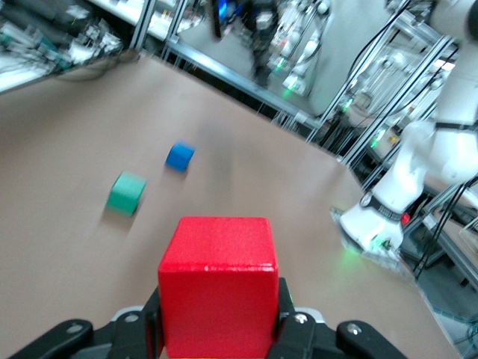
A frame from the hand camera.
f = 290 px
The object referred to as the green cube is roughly 7.4 cm long.
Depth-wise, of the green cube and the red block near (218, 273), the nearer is the red block.
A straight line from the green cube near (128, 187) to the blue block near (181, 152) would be 21.4 cm long.
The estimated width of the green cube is 5.0 cm.
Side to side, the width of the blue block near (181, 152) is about 5.4 cm.
